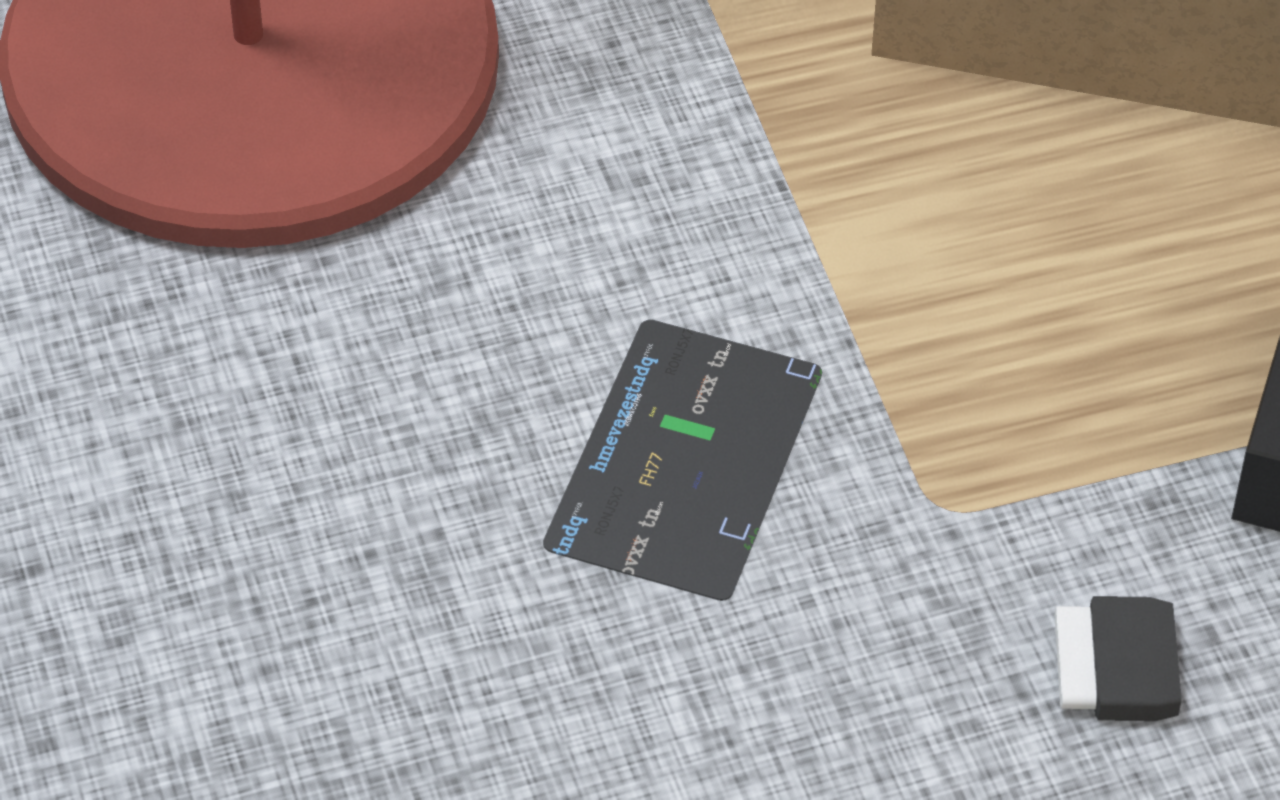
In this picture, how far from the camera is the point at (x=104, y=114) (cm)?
Approximately 111.7cm.
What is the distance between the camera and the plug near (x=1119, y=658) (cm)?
Approximately 100.6cm.
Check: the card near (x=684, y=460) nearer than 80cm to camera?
No.
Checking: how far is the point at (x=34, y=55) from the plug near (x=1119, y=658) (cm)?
Approximately 37.0cm.
